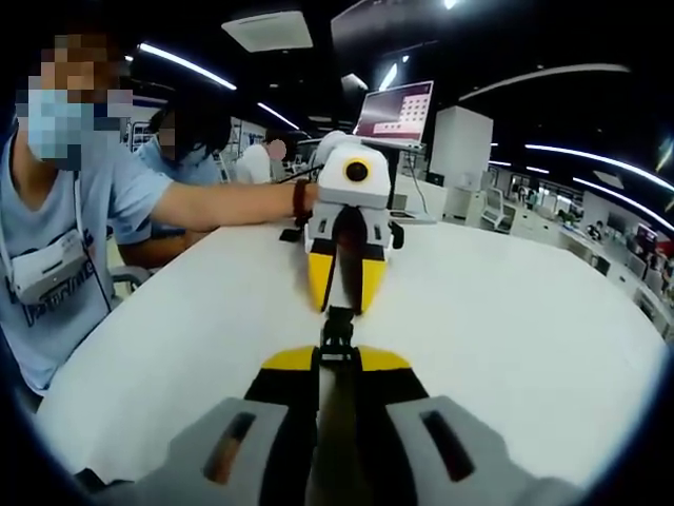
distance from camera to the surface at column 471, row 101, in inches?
around 123.8 in
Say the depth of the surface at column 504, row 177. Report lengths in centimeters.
around 411.6 cm
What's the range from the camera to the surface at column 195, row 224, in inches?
around 12.4 in
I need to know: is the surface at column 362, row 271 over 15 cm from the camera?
yes
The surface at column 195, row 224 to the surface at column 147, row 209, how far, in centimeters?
around 9.7 cm
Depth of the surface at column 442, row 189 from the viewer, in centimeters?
around 179.6 cm
